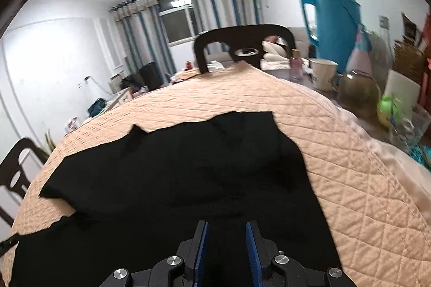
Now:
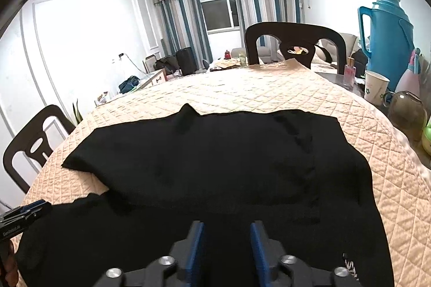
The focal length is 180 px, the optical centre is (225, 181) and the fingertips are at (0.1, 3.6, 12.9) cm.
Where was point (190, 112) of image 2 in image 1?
[138, 131]
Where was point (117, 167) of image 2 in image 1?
[80, 190]
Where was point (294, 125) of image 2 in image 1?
[229, 127]
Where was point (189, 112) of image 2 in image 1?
[137, 132]
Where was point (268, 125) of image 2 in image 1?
[207, 131]
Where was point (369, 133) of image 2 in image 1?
[310, 120]
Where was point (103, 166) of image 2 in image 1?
[71, 191]
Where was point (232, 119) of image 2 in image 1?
[174, 131]
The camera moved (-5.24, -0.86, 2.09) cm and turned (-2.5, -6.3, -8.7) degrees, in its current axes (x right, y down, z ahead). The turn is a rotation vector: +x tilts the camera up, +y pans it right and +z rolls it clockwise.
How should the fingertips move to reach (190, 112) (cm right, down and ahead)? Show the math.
In image 1: (138, 131)
Lens distortion: too large to triangulate
Estimated depth ≈ 28.6 cm
Right of the camera ≈ -6.1 cm
Down from the camera ≈ -11.8 cm
Offset = (right, down, depth) − fingertips = (-6.1, -11.8, 28.6) − (0.1, 3.6, 12.9) = (-6.2, -15.4, 15.7) cm
If I closed now, would that point be between the fingertips? no
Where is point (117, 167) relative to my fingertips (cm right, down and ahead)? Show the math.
In image 1: (80, 190)
Lens distortion: too large to triangulate
Estimated depth ≈ 22.3 cm
Right of the camera ≈ -15.5 cm
Down from the camera ≈ -2.1 cm
Offset = (right, down, depth) − fingertips = (-15.5, -2.1, 22.3) − (0.1, 3.6, 12.9) = (-15.6, -5.7, 9.4) cm
If I closed now, would that point be between the fingertips? no
